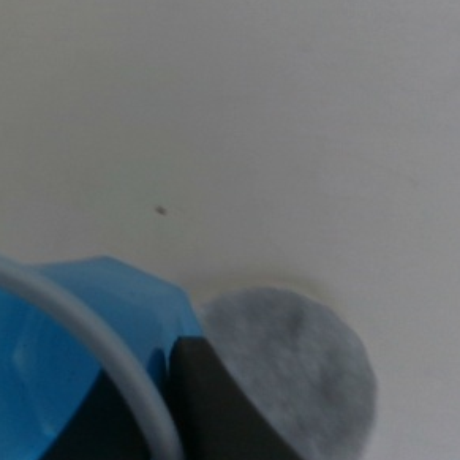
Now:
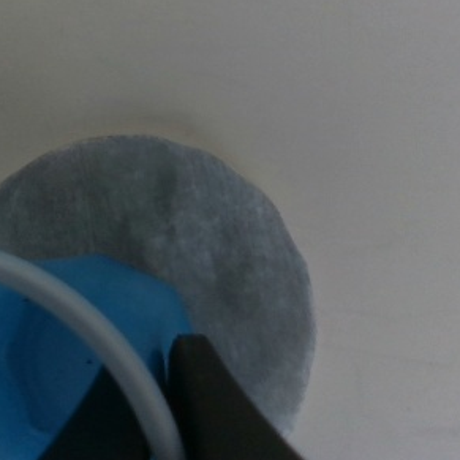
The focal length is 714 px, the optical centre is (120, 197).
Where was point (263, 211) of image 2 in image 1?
[353, 344]
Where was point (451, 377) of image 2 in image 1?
out of view
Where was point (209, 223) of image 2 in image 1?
[320, 347]
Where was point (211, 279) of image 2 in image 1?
[317, 381]
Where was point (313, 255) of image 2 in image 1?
[380, 375]
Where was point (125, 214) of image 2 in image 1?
[269, 333]
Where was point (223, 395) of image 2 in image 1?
on the gripper
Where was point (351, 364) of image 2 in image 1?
[396, 444]
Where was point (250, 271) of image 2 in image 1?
[342, 379]
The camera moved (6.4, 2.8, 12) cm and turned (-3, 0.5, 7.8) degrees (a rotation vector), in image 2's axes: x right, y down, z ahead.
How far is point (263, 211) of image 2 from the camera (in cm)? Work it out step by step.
In image 1: (353, 344)
Lens distortion: small
Corrected for the turn = (353, 344) rotated by (3, -0.5, -7.8) degrees = (359, 273)
Disparity in x = 359 - 263 = 96 px
Pixels from centre = 359 - 120 = 239 px
Depth = (focal length · move right - pixels from centre · move ahead) / disparity = (714 · 6.4 - 239 · 12) / 96 = (4569.6 - 2868) / 96 = 1701.6 / 96 = 17.7 cm
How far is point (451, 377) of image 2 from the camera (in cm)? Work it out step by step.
In image 1: out of view, so can't triangulate
Estimated depth ≈ 17.2 cm
